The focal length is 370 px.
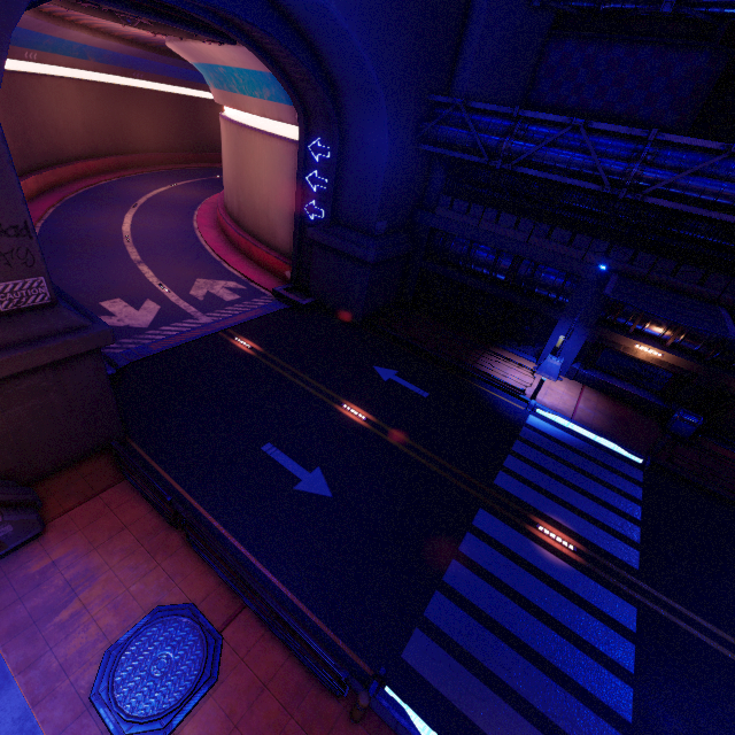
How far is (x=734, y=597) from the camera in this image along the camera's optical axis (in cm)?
1064

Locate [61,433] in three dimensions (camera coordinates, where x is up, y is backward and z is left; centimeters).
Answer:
(-174, -966, 804)

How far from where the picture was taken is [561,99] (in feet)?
58.0

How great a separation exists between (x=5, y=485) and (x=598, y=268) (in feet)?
67.6

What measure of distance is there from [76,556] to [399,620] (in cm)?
760

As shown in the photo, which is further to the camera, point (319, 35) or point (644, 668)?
point (319, 35)

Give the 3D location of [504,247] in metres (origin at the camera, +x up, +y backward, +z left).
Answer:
(6.01, -18.41, -6.87)

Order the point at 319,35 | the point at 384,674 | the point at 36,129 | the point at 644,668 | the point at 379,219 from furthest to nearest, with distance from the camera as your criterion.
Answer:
the point at 36,129 > the point at 379,219 > the point at 319,35 > the point at 644,668 > the point at 384,674

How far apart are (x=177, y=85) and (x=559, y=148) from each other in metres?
50.1

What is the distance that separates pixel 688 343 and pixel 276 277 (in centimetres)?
2174

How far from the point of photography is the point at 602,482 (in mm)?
13562

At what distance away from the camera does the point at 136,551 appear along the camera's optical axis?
8719 millimetres

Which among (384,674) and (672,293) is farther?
(672,293)

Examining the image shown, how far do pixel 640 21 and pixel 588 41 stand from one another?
197 centimetres

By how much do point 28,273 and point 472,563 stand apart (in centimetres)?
1284

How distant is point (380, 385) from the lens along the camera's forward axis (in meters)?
16.2

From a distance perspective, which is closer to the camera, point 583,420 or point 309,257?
point 583,420

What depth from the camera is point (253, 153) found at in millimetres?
22438

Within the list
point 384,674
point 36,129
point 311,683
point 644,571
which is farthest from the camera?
point 36,129

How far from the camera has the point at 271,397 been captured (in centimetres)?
1427

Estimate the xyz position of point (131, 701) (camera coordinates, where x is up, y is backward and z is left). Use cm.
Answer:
(-597, -658, 422)

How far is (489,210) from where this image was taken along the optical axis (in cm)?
1830

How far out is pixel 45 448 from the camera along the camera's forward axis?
374 inches
